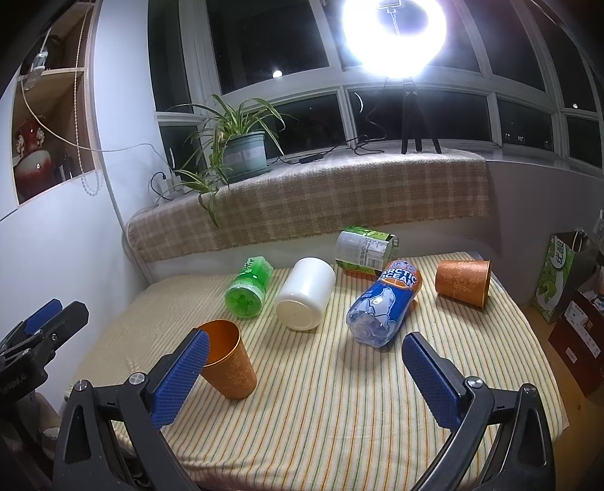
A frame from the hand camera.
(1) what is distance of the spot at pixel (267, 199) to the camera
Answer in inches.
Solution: Depth: 18.2 inches.
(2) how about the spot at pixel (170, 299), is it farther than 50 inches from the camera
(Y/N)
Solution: N
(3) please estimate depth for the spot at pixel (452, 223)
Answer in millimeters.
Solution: 434 millimeters, roughly.
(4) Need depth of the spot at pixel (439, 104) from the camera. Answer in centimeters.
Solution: 90.0 centimeters from the camera.
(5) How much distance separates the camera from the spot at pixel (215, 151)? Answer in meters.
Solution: 0.418 meters or so.
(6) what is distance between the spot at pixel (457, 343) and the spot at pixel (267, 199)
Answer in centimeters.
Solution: They're about 42.3 centimeters apart.
